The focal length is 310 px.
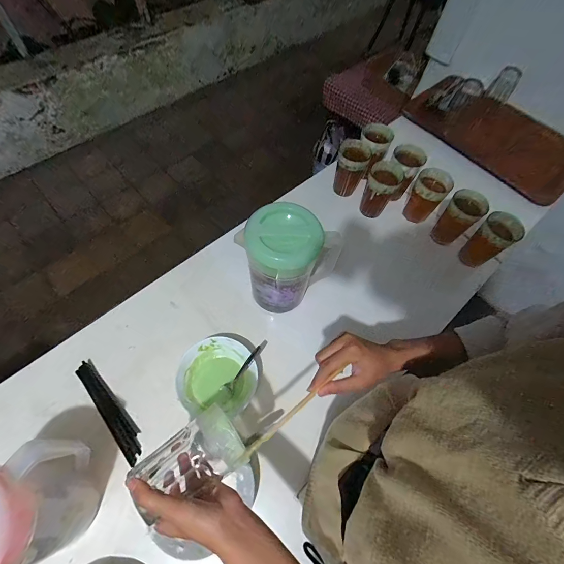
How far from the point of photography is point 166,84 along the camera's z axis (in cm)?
197.0

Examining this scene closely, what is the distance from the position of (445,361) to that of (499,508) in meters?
0.23

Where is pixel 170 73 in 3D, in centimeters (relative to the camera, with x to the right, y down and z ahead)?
(-71.0, -132.7, 197.6)

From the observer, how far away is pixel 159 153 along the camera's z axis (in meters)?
1.67

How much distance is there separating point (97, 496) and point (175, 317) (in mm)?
320

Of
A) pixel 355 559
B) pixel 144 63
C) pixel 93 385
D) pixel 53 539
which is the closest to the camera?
pixel 355 559

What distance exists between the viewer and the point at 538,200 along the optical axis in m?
0.87

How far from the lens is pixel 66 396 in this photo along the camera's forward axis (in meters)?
0.58

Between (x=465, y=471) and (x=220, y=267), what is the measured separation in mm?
569

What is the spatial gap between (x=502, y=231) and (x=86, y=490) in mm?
916

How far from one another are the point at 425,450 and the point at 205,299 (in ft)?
1.71

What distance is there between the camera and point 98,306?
63.58 inches

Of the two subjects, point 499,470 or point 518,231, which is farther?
point 518,231

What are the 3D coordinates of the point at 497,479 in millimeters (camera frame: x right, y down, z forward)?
(136, 125, 196)

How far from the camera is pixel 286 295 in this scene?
578 millimetres

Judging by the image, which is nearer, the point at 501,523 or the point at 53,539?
the point at 501,523

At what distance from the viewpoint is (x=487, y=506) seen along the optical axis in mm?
195

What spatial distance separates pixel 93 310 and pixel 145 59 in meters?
1.46

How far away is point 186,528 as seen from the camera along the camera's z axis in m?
0.30

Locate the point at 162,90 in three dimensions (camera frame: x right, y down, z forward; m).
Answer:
(-0.767, -1.231, 1.998)

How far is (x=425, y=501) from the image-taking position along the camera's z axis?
21.9 centimetres

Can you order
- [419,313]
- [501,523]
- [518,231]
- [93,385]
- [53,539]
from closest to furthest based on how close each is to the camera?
1. [501,523]
2. [53,539]
3. [93,385]
4. [518,231]
5. [419,313]

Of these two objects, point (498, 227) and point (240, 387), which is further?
point (498, 227)
